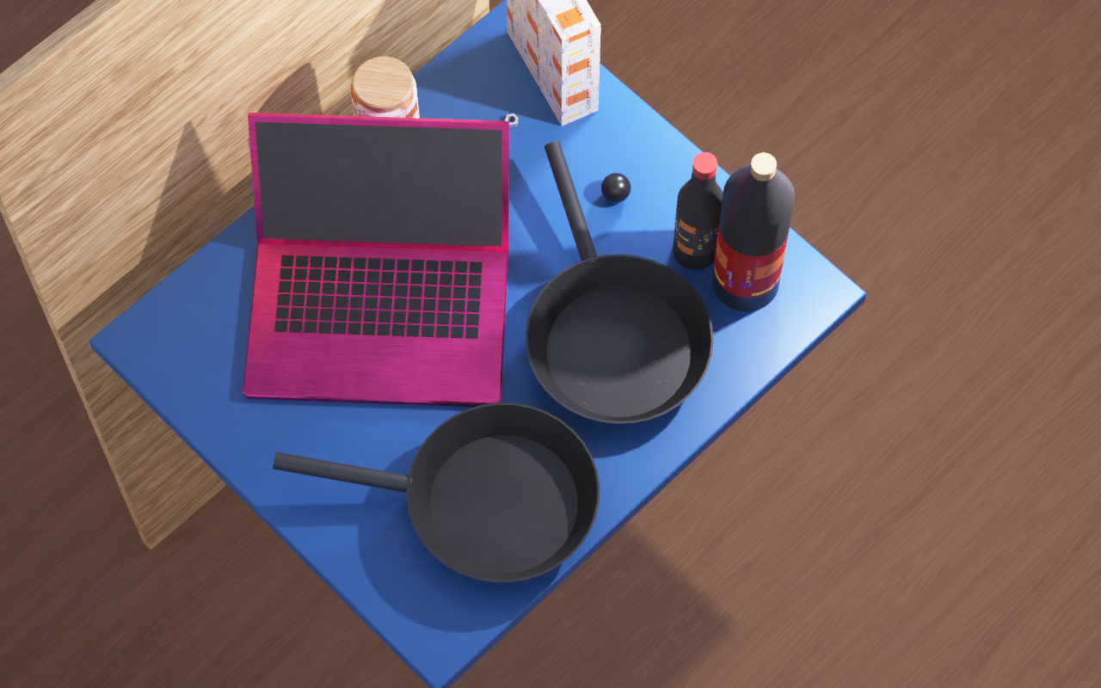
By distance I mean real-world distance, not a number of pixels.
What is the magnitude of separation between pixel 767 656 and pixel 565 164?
1.067 meters

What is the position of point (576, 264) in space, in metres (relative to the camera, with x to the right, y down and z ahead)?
(0.034, -0.103, 3.154)

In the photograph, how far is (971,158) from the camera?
428.6 cm

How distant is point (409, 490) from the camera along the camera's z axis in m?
3.021

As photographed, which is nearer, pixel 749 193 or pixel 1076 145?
pixel 749 193

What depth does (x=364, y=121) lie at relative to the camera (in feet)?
10.093

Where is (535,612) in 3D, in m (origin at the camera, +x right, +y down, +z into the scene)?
(-0.024, 0.433, 3.927)

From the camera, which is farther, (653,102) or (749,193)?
(653,102)

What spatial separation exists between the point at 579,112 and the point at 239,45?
1.587ft

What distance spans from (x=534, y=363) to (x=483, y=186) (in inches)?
9.40

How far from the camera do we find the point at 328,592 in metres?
3.942

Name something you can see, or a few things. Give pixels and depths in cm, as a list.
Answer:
- laptop (378, 260): 319.3 cm

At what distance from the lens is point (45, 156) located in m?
2.911

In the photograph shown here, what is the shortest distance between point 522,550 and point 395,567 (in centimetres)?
15.9

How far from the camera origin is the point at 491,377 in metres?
3.121

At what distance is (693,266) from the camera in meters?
3.192

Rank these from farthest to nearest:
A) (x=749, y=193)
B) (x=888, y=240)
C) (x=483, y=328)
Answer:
(x=888, y=240)
(x=483, y=328)
(x=749, y=193)

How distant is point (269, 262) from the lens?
3193mm
